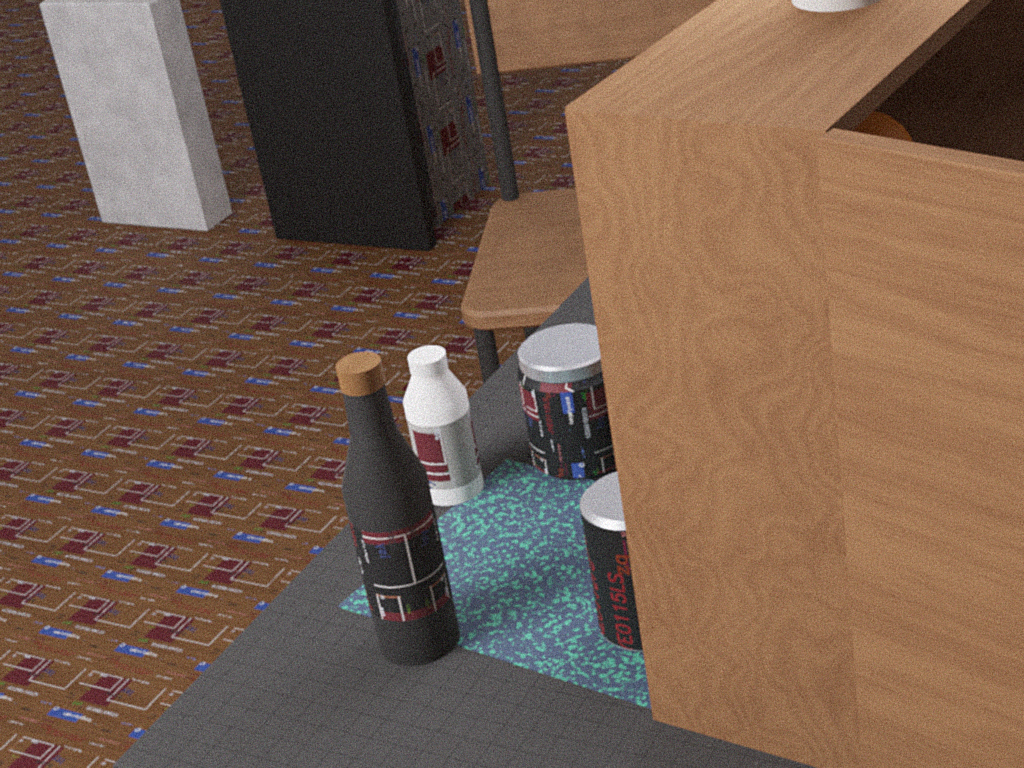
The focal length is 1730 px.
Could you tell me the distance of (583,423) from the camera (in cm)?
137.9

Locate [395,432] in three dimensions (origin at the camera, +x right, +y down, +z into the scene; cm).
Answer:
(-7.9, 3.3, 116.5)

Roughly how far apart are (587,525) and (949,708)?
294mm

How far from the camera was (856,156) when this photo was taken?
0.838 meters

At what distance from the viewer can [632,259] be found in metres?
0.962

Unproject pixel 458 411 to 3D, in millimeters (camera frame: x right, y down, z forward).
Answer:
(-43, 22, 1375)

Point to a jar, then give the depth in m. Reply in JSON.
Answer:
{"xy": [566, 402], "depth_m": 1.370}

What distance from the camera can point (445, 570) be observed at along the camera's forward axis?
4.000 ft

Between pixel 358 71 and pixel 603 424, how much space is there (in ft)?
7.627

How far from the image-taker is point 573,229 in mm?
2574

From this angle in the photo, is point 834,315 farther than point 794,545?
No

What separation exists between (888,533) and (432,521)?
0.364 meters

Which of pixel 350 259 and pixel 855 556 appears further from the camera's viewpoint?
pixel 350 259

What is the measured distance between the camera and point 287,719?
1.199 metres

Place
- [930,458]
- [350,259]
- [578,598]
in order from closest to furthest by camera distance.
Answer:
[930,458] → [578,598] → [350,259]

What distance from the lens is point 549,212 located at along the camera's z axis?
264.4cm

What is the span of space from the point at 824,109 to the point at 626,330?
0.590 ft

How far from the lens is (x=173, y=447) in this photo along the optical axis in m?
3.136
